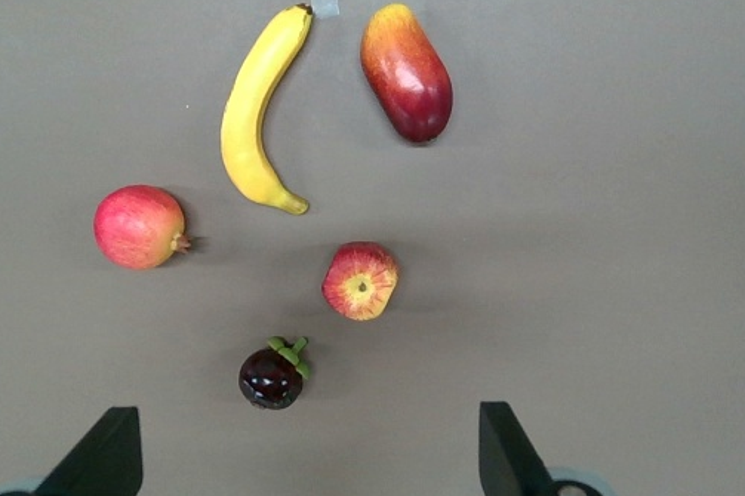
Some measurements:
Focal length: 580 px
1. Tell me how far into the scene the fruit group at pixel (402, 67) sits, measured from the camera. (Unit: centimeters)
Approximately 47.8 centimeters.
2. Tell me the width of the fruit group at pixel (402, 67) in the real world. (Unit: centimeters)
Approximately 6.1 centimeters.
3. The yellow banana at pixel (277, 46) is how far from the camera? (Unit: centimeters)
Approximately 50.2 centimeters.
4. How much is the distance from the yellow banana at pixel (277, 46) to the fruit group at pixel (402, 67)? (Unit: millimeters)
Approximately 112 millimeters.
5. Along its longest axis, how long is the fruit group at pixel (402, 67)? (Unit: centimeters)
Approximately 11.7 centimeters.
